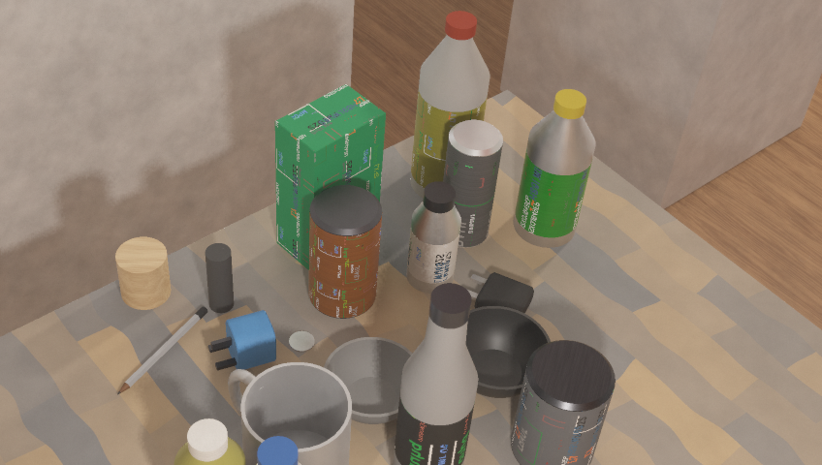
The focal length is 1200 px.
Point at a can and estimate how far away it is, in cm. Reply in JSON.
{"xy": [473, 176], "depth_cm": 115.6}
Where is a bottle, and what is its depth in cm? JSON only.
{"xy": [554, 173], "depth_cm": 116.8}
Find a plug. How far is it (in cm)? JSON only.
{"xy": [247, 342], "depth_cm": 107.3}
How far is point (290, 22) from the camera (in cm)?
157.2
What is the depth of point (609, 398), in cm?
97.6
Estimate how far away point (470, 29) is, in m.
1.14
